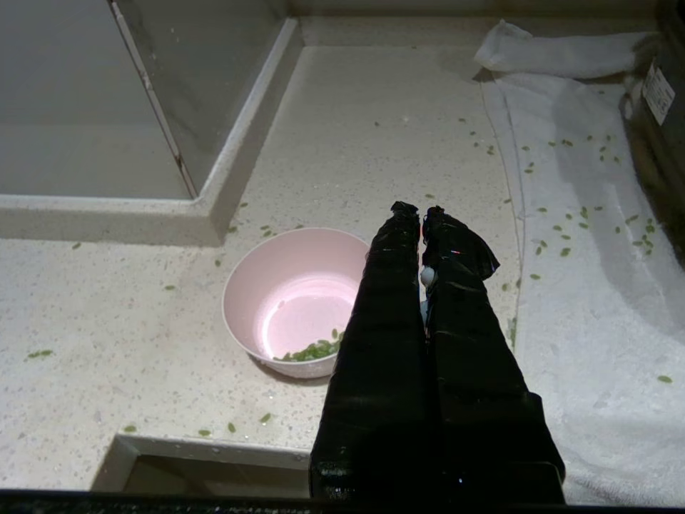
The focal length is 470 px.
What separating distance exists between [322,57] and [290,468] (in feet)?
1.843

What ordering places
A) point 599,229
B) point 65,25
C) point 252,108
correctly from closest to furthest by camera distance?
point 65,25, point 599,229, point 252,108

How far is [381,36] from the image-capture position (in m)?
0.687

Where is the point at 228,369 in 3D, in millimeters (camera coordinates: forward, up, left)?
(356, -85, 84)

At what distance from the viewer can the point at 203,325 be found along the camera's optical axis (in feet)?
1.260

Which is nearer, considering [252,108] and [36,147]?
[36,147]

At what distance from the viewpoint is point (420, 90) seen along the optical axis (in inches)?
23.76

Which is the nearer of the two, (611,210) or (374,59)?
(611,210)

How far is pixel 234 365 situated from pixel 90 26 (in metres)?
0.249

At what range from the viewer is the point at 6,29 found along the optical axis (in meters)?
0.325

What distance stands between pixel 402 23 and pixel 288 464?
0.612m

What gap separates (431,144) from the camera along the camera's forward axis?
1.718ft

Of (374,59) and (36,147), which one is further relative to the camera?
(374,59)

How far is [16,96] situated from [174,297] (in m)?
0.188

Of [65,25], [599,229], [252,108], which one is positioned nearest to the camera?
[65,25]

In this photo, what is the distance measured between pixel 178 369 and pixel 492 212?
1.008 feet

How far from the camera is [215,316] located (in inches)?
15.31

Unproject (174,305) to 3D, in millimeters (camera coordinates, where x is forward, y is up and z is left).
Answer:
(400, -41, 139)

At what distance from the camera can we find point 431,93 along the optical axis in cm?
59.6

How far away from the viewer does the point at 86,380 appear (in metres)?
0.360

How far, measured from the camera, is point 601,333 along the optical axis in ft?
1.123

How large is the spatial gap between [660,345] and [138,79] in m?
0.425

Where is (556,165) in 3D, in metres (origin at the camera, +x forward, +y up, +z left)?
(0.476, 0.095, -0.225)
